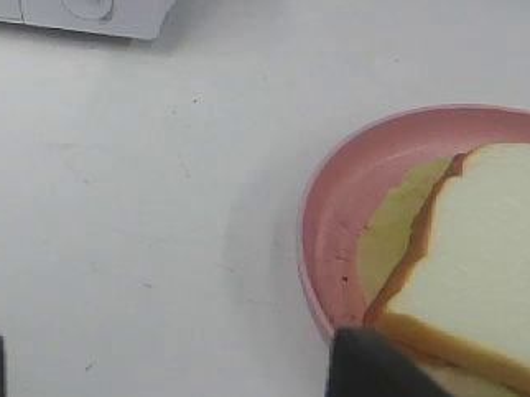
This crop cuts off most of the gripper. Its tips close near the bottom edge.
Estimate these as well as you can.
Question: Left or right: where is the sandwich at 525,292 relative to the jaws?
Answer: Going by the photo, right.

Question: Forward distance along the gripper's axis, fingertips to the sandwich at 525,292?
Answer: About 21.7 cm, forward only.

